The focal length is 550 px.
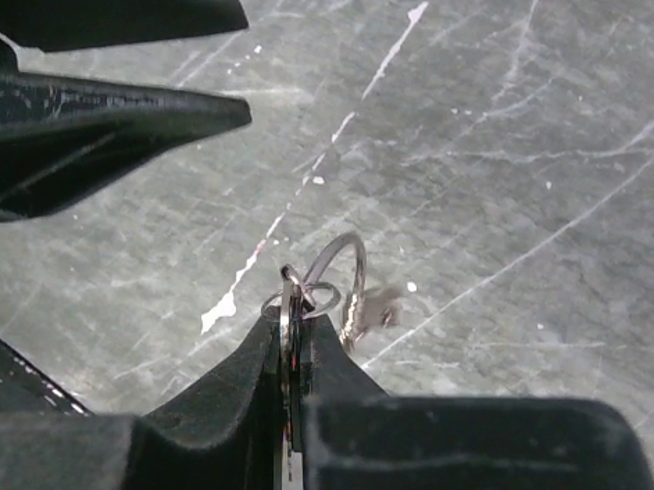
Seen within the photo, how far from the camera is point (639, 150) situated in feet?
1.366

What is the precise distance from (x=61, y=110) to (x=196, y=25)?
6.8 centimetres

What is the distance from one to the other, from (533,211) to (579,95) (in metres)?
0.101

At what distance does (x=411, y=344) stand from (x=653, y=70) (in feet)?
0.936

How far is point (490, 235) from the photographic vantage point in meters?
0.417

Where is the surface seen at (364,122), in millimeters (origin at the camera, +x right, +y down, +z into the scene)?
(30, -99, 444)

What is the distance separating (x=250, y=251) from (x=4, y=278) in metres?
0.214

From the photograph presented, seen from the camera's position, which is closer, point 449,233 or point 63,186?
point 63,186

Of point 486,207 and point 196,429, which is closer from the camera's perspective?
point 196,429

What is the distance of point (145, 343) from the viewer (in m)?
0.432

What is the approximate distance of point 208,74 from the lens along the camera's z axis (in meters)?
0.467

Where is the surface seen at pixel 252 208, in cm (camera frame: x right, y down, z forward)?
(-6.1, -2.9, 44.2)

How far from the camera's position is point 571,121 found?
0.426m

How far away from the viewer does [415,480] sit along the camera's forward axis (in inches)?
1.46

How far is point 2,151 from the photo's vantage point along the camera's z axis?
0.137 meters

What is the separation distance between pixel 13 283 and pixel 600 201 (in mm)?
477

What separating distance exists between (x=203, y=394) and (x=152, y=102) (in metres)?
0.083

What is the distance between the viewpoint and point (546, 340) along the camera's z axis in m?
0.400

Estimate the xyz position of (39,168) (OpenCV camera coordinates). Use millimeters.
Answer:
(-77, -21, 146)

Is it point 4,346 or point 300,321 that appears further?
point 4,346

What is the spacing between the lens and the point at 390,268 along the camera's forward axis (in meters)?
0.421

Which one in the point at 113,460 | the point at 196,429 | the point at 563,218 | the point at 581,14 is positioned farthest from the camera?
the point at 581,14

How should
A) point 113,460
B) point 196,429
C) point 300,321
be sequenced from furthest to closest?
1. point 300,321
2. point 196,429
3. point 113,460
